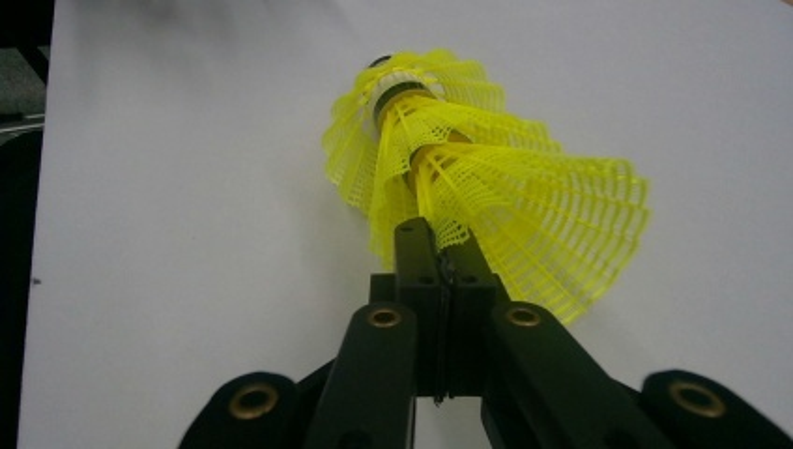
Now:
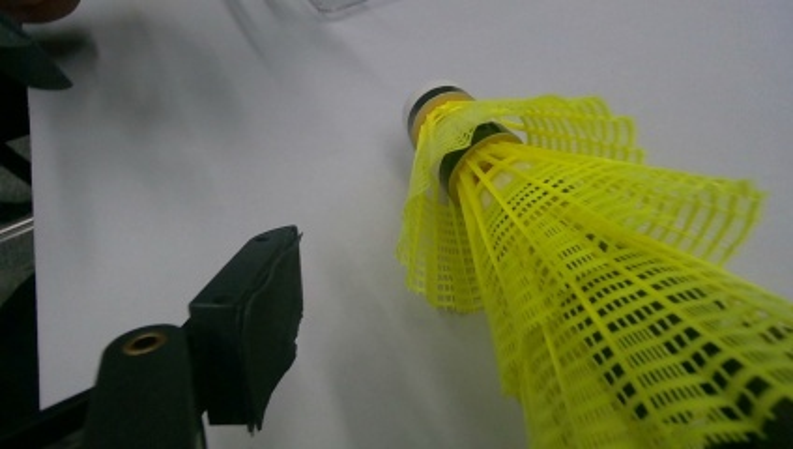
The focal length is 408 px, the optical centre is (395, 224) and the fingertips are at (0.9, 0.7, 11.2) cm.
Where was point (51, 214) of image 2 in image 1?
[65, 70]
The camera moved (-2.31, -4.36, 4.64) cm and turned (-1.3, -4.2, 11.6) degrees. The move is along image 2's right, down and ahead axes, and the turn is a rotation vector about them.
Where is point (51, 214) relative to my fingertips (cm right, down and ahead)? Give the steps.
In image 1: (65, 70)
Lens distortion: small
With the camera's turn undone = (65, 70) rotated by (1.3, 4.2, -11.6) degrees = (86, 132)
Disparity in y = 132 - 214 = -82 px
Pixels from centre = 132 - 224 = -92 px
Depth = (focal length × move down - pixels from centre × move ahead) / disparity = (408 × (-4.36) - (-92) × 4.64) / (-82) = (-1778.88 - (-426.88)) / (-82) = -1352 / (-82) = 16.5 cm
Right of the camera ≈ -14.1 cm
Down from the camera ≈ -0.4 cm
Offset = (right, down, depth) - fingertips = (-14.1, -0.4, 16.5) - (0.9, 0.7, 11.2) = (-15.0, -1.1, 5.3) cm
If I closed now, would that point be between the fingertips? no
